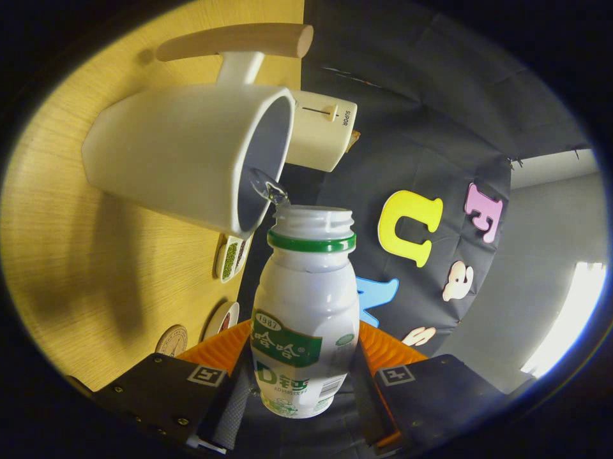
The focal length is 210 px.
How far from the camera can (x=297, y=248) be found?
8.5 centimetres

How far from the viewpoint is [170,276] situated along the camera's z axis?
0.211 m

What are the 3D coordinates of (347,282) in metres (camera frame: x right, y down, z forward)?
(0.019, 0.028, 0.091)

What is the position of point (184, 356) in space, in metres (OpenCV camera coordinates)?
(-0.062, 0.073, 0.073)

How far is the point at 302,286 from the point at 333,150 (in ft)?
1.100

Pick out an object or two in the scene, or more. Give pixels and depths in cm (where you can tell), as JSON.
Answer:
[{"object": "bottle", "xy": [303, 319], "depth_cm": 8.2}, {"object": "wooden table", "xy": [83, 268]}, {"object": "white cup", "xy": [172, 153], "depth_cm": 5.2}]

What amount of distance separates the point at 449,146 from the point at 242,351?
1.251m

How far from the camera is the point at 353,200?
0.755m

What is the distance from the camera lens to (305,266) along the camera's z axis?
86mm

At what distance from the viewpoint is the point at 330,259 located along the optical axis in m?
0.087

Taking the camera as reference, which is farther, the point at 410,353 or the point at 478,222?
the point at 478,222

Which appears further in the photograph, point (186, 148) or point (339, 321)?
point (339, 321)

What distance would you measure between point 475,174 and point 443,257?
2.031 ft

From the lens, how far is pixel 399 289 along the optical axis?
30.93 inches

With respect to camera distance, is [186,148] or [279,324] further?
[279,324]

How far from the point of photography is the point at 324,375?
8.7 centimetres

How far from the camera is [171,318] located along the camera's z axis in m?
0.210

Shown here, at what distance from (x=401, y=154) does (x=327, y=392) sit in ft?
3.099
